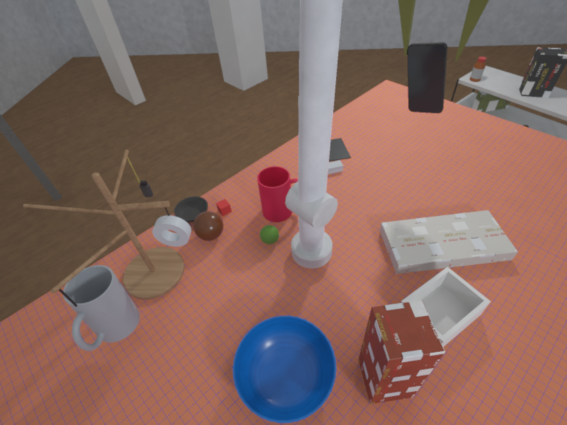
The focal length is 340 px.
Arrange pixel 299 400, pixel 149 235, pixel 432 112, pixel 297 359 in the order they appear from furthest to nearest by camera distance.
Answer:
pixel 149 235
pixel 432 112
pixel 297 359
pixel 299 400

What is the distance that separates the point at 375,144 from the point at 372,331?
65.5 centimetres

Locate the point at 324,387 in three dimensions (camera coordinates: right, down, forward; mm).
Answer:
(64, 271, 527)

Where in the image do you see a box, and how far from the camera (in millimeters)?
(398, 350), 404 millimeters

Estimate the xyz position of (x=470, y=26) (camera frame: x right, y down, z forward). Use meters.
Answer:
(0.313, -0.311, 0.571)

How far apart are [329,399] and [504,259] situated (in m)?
0.45

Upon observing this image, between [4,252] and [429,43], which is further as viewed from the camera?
[4,252]

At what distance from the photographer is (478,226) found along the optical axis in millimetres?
723

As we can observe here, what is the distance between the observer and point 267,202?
0.76 metres

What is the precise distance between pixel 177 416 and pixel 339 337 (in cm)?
29.2

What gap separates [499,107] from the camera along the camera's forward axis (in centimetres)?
162.0

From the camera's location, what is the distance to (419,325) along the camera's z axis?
0.42 m

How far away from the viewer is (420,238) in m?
0.71

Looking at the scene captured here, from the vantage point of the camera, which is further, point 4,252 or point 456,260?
point 4,252

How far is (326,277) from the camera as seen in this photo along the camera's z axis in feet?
2.28

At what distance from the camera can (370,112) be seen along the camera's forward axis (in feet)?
3.64

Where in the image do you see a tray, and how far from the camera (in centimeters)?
(449, 303), 63.5 centimeters

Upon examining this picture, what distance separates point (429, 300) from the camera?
2.105ft

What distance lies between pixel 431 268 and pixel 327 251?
210 mm
